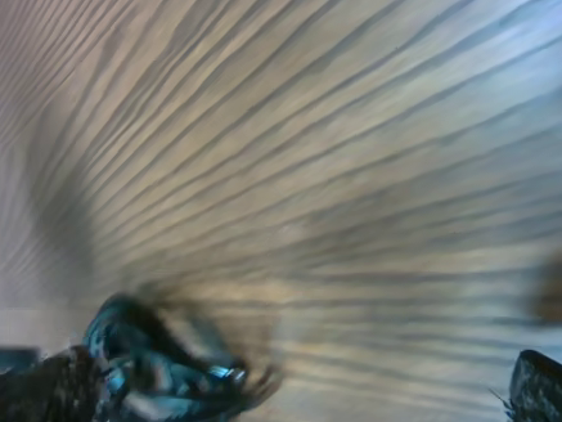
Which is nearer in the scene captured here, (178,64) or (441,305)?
(441,305)

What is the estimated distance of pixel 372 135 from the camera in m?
0.12

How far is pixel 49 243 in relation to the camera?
0.32 m

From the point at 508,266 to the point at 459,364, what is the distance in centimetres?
3.7

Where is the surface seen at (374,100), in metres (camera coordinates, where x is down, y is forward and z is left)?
(-0.031, 0.116, -0.027)

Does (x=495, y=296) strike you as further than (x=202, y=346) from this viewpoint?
No

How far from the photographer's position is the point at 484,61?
94 millimetres

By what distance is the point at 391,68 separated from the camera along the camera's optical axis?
11.0 cm

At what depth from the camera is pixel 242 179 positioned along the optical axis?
161mm

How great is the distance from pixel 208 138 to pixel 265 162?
0.03 metres

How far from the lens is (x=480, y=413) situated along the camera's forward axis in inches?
4.75

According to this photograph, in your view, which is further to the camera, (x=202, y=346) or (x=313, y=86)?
(x=202, y=346)

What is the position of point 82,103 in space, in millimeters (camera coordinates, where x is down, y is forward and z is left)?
(-56, 227, 103)

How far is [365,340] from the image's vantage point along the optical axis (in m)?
0.14

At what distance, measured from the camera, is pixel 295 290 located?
15.9 centimetres

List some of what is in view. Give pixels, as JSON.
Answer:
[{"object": "cables", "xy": [161, 367]}]

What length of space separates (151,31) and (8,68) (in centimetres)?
16.1

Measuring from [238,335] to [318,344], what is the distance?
48 mm
